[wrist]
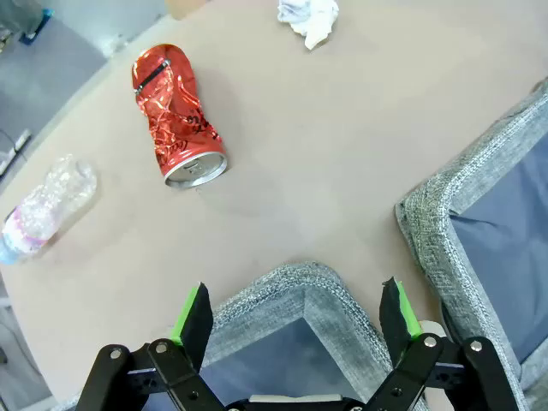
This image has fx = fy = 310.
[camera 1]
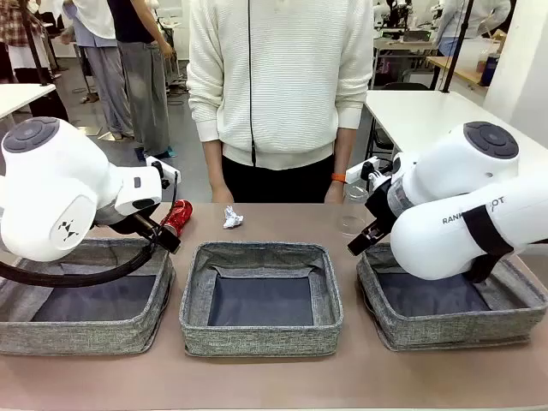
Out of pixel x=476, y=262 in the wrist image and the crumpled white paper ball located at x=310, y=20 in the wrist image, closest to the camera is pixel x=476, y=262 in the wrist image.
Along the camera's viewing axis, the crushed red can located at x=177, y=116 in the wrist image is 22 cm out.
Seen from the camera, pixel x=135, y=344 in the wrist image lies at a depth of 26 cm.
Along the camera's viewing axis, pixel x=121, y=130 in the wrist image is 28 cm out.
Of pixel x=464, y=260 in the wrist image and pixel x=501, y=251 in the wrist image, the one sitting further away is pixel x=501, y=251 in the wrist image.
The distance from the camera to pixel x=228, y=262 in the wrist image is 25 cm.
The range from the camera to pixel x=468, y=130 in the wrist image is 23 cm.
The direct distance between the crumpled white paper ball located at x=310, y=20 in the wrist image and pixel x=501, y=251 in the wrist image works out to 26 cm.
